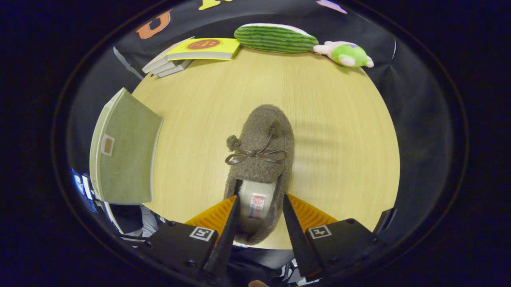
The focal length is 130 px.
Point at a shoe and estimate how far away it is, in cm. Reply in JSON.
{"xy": [260, 162], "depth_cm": 14.8}
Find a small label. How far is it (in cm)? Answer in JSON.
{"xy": [203, 233], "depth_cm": 6.4}
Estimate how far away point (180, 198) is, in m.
0.227
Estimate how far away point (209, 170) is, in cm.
23.9
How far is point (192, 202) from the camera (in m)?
0.222
